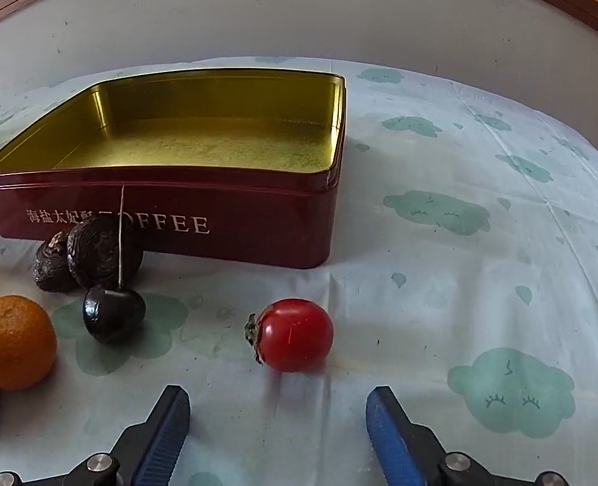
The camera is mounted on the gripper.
- the red tomato located at (x=292, y=334) depth (from camera): 4.6 in
- the spot at (x=546, y=272) depth (from camera): 7.1 in
- the dark cherry located at (x=113, y=313) depth (from camera): 4.8 in
- the spot at (x=484, y=345) depth (from camera): 5.5 in
- the spot at (x=497, y=130) depth (from camera): 14.0 in
- the spot at (x=521, y=237) depth (from camera): 8.0 in
